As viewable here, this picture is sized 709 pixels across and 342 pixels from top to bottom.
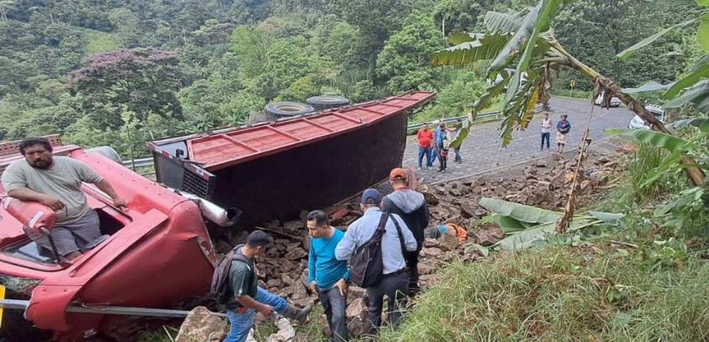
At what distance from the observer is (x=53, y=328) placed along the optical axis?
354cm

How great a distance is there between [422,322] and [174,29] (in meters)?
44.0

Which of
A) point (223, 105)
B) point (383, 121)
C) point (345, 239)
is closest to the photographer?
point (345, 239)

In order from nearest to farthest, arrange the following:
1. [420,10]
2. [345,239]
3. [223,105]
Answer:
[345,239] < [223,105] < [420,10]

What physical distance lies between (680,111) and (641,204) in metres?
5.09

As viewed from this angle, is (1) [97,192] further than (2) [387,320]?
Yes

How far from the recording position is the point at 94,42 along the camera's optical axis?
37.7 metres

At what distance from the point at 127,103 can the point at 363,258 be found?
17499mm

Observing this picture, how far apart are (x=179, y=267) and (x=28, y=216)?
3.99ft

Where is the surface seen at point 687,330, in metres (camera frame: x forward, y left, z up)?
(2.35, -1.69, -0.81)

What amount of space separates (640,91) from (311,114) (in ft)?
17.6

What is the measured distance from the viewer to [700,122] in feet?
11.6

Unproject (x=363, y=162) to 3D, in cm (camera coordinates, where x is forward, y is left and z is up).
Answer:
(830, -15, 16)

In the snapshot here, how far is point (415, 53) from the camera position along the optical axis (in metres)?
23.6

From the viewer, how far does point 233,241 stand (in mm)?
6117

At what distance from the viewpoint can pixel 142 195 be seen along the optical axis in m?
4.48

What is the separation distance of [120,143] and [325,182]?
1330cm

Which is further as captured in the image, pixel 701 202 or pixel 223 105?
pixel 223 105

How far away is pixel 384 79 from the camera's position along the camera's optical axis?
25734 millimetres

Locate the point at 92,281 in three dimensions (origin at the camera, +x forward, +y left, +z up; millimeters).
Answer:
(3566, 2021, -849)

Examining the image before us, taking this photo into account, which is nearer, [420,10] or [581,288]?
[581,288]

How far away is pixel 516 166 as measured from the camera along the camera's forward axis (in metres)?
10.5

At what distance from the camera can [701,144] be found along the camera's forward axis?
4.30 metres
